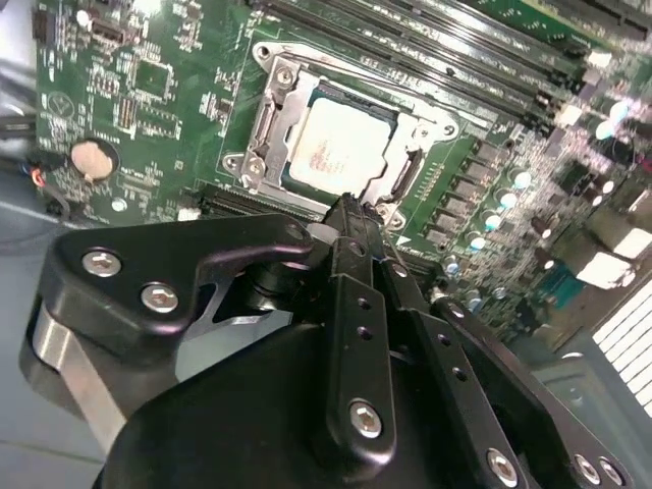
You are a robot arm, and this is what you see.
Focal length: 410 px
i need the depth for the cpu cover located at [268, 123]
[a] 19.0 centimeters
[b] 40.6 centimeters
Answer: [a] 19.0 centimeters
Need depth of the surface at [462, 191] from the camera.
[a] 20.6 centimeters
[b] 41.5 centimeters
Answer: [a] 20.6 centimeters
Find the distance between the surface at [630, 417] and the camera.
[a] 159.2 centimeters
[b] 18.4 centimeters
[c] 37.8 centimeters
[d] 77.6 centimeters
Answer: [b] 18.4 centimeters
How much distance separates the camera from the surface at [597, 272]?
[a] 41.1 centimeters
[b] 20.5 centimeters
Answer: [b] 20.5 centimeters
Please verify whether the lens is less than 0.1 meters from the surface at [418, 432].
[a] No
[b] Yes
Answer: [b] Yes
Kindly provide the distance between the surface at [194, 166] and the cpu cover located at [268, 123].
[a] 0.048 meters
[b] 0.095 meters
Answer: [a] 0.048 meters
